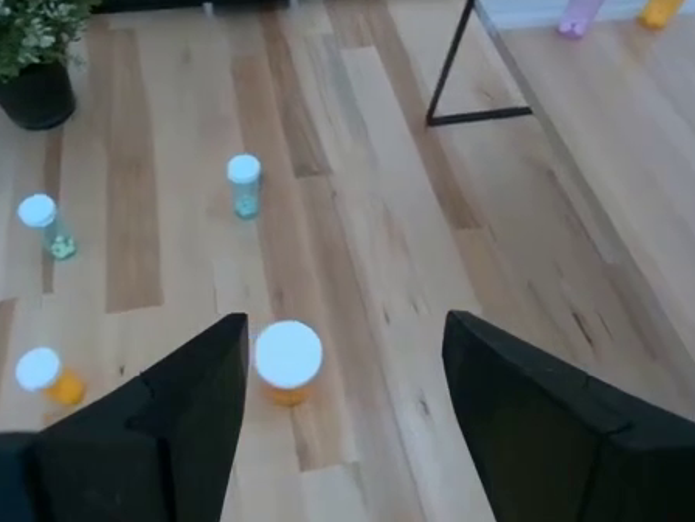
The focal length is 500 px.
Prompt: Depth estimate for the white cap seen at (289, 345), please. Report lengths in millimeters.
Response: It's about 332 mm away.

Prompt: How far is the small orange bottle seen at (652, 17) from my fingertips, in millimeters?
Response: That's about 441 mm.

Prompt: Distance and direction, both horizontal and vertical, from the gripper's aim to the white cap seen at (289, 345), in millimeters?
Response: Just 19 mm to the left and 120 mm down.

